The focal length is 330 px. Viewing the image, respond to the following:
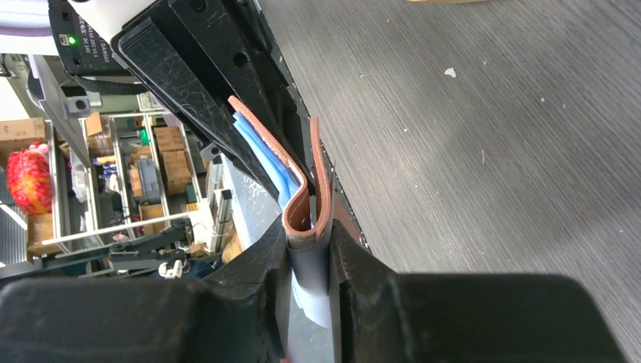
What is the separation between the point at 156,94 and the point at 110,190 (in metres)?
4.35

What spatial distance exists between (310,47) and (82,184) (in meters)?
4.30

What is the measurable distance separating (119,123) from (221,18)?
5026mm

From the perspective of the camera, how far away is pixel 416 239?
29.5 centimetres

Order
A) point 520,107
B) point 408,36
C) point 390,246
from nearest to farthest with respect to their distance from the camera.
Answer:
point 520,107 < point 408,36 < point 390,246

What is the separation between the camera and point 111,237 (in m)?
3.69

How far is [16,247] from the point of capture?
339.9cm

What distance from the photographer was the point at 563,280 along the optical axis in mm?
34

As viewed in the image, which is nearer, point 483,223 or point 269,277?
point 269,277

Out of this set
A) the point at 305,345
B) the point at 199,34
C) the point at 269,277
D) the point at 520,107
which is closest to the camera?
the point at 269,277

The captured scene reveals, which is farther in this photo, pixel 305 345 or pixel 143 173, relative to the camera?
pixel 143 173

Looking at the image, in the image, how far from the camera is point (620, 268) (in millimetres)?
165

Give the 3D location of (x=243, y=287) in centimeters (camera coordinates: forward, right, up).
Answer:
(7.1, -1.6, -2.2)

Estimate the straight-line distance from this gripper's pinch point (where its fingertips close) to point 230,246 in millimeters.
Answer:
1027

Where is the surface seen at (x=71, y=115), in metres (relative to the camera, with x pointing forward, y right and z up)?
(0.885, -0.671, 0.193)

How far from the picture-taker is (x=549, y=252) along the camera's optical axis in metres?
0.19

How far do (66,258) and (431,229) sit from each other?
14.742 feet

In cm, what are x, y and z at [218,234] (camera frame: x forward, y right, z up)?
(108.6, -32.7, -16.3)

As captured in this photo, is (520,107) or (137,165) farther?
(137,165)

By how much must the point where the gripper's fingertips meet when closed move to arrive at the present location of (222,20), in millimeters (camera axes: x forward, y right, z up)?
(16, -45, 102)

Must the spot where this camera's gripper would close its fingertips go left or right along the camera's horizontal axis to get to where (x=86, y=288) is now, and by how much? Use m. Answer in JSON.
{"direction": "left", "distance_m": 0.021}

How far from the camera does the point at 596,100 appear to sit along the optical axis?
0.16m

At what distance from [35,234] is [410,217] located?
4.48 meters

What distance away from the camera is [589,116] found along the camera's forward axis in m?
0.17

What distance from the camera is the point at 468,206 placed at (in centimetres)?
24.0

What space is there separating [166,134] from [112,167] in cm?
78.3

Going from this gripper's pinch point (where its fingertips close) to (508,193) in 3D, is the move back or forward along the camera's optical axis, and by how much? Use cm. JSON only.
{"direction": "forward", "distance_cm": 6.2}
